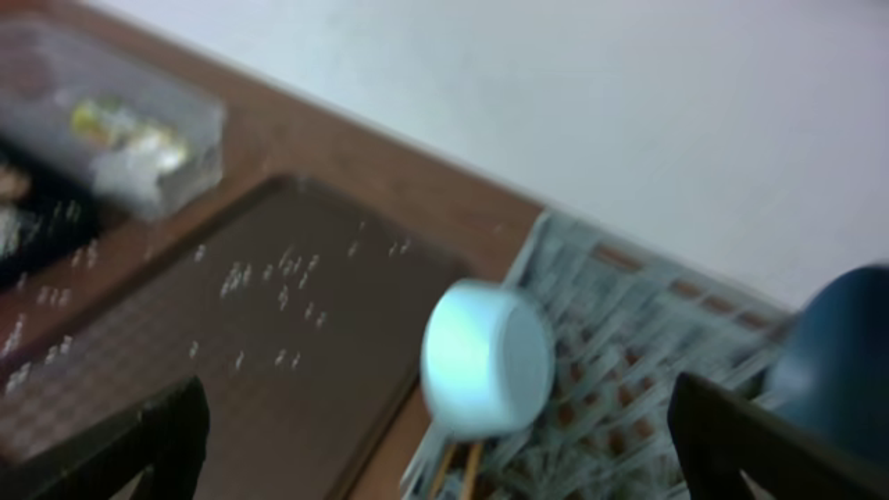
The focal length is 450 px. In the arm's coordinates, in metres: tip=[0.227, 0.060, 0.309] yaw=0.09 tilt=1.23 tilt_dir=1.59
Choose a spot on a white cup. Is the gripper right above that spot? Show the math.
White cup: pixel (486, 365)
Spot straight below the gripper: below the image
Gap right in the image ≈ 0.062 m
Gap up in the image ≈ 0.115 m
Image right, in the arm's axes = (cos(yaw), sin(yaw)) = (cos(0.09), sin(0.09)) = (0.996, 0.090)
Image up, in the arm's axes = (-sin(yaw), cos(yaw)) = (-0.090, 0.996)
Move = gap right × image right + gap up × image up = 0.062 × (0.996, 0.090) + 0.115 × (-0.090, 0.996) = (0.051, 0.120) m
Goal = tip + move = (0.227, 0.060) + (0.051, 0.120) = (0.278, 0.180) m
Length of the move = √(0.051² + 0.120²) = 0.130 m
Lined up (within 0.02 m)? 0.130 ≥ 0.02, so no
